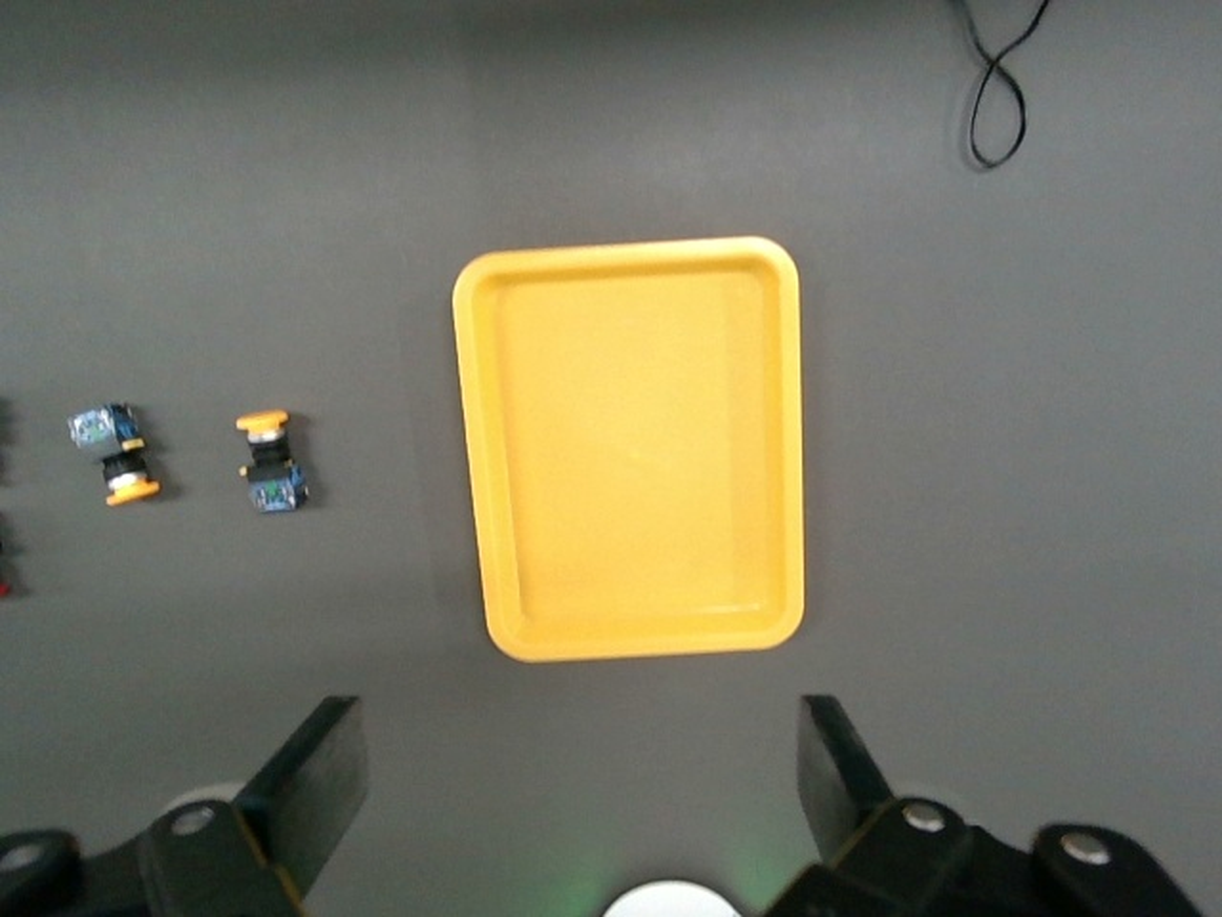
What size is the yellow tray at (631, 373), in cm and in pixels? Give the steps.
Physical size ≈ 33.6 cm
Opposite edges: (623, 244), (646, 654)
Size in pixels = √((646 − 623)² + (654 − 244)²) = 411 px
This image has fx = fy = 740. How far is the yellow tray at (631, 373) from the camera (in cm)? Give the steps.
Distance = focal length × physical size / size in pixels = 740 × 33.6 / 411 = 60.5 cm
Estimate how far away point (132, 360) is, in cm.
61.1
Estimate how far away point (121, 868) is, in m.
0.10
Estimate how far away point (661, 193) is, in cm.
57.8
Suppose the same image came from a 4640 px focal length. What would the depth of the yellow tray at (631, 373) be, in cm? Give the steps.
Distance = focal length × physical size / size in pixels = 4640 × 33.6 / 411 = 379.3 cm
